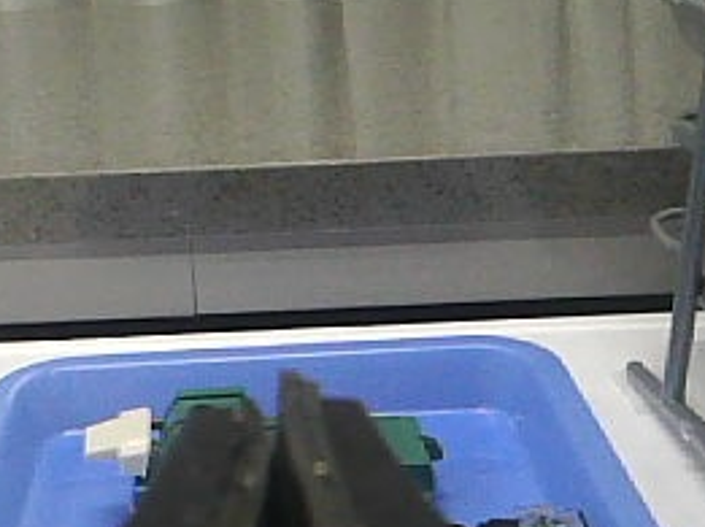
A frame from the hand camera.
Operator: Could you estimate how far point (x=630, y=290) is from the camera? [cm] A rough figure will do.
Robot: About 76 cm.
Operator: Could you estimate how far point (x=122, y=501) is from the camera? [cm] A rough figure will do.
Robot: About 56 cm.
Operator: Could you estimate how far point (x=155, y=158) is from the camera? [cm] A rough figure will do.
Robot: About 73 cm.
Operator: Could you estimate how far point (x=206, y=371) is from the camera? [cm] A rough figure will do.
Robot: About 63 cm.
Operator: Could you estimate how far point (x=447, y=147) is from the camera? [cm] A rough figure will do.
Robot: About 73 cm.
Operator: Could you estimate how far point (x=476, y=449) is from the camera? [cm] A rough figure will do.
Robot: About 60 cm.
